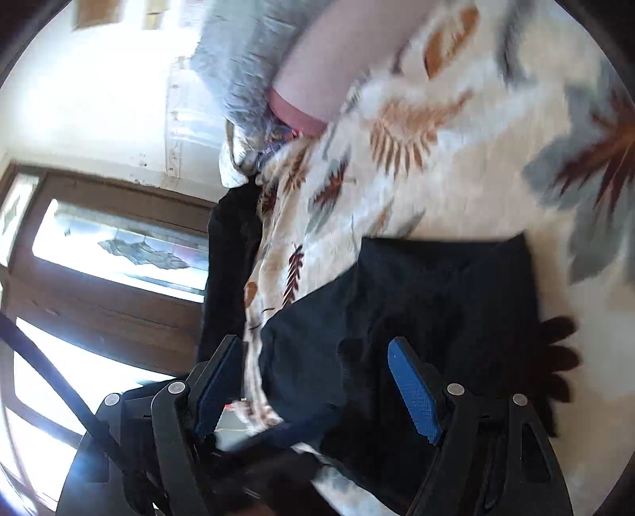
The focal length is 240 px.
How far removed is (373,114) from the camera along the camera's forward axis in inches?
12.18

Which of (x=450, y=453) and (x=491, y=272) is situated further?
(x=491, y=272)

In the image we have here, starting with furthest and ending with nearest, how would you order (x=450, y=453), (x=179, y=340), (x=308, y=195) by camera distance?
(x=179, y=340) → (x=308, y=195) → (x=450, y=453)

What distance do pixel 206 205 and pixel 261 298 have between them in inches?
41.98

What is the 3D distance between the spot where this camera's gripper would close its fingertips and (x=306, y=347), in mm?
177

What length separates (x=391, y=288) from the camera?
20.4cm

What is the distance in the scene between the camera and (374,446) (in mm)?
157

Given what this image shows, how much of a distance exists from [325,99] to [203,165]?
37.78 inches

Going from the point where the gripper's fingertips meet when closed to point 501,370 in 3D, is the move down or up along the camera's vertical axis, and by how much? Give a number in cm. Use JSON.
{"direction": "down", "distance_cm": 2.1}

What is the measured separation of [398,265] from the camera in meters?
0.191

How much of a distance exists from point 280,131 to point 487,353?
70.4 cm

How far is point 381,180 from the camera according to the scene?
268 millimetres

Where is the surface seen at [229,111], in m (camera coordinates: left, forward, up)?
(0.234, 0.538, 0.449)

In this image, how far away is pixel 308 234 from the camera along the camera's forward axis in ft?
1.376

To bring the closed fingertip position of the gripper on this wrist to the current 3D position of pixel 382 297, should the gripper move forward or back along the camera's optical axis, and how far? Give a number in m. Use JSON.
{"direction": "forward", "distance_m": 0.086}

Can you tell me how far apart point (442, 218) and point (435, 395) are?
15.0 centimetres

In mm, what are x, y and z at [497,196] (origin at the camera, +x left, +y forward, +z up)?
(-132, 132, 55)

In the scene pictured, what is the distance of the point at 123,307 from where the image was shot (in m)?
0.950

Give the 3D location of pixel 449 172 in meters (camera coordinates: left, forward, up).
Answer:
(-0.117, 0.174, 0.087)

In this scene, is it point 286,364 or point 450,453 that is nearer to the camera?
point 450,453

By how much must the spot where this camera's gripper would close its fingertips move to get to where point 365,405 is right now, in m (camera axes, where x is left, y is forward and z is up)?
(-0.040, 0.043, -0.070)

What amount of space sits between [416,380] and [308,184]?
48.4 cm

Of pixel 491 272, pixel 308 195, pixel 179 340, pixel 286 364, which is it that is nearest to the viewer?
pixel 491 272

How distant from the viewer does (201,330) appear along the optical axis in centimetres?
67.5

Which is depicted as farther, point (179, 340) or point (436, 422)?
point (179, 340)

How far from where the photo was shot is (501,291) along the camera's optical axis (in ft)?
0.373

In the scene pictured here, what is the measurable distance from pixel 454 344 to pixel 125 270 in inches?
55.35
